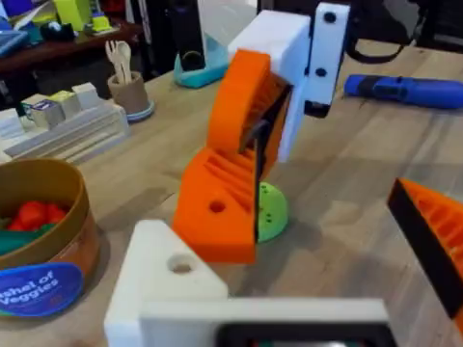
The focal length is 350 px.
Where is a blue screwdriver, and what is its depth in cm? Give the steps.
Location: (422, 92)
Edge pixels: (417, 105), (419, 79)
Apparent size = √((419 − 417)² + (105 − 79)²) = 26 px
Actual size ≈ 4.3 cm
Depth = focal length × actual size ÷ apparent size = 350 × 4.3 ÷ 26 = 57.9 cm
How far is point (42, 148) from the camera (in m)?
0.491
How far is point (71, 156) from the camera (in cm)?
51.5
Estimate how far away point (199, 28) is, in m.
0.334
